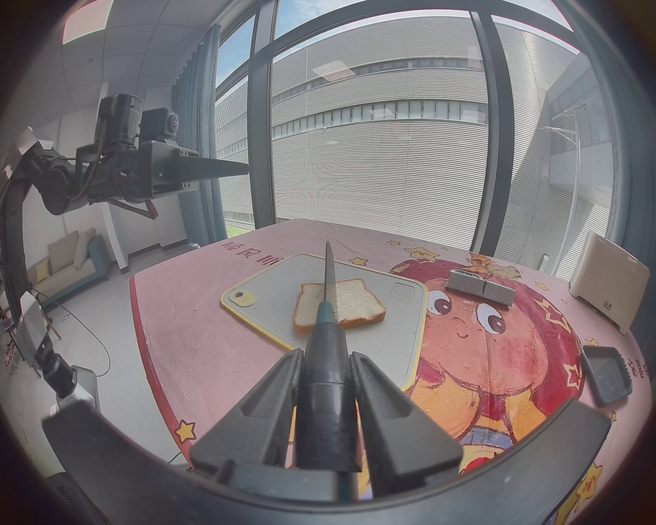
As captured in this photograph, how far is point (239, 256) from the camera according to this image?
1.193 ft

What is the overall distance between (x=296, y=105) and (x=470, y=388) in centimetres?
150.0

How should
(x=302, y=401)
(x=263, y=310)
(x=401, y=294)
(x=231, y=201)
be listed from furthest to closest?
(x=231, y=201)
(x=401, y=294)
(x=263, y=310)
(x=302, y=401)

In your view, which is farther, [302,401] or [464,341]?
[464,341]

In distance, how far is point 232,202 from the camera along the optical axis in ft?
6.02

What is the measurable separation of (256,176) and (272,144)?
297 millimetres

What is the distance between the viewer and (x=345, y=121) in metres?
0.83

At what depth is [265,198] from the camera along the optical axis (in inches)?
52.04

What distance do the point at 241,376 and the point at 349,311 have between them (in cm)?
12.6

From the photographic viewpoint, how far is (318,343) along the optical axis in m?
0.08

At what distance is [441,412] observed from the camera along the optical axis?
0.324 ft

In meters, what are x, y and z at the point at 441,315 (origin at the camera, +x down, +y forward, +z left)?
(0.068, 0.202, -0.147)

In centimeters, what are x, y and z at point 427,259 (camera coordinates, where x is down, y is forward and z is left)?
(-0.7, 35.8, -21.8)

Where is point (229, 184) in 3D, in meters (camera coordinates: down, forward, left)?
(-0.877, 1.721, 1.101)

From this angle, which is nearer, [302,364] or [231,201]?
[302,364]

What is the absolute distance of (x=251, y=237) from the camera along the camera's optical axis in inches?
18.99

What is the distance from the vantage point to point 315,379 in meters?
0.07

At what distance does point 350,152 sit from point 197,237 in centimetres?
203.2

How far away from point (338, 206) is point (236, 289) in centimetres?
94.0

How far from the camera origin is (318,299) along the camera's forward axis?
0.21 meters

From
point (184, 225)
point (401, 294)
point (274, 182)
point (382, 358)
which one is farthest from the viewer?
point (184, 225)

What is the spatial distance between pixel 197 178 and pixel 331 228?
438mm

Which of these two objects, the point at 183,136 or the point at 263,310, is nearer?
the point at 263,310
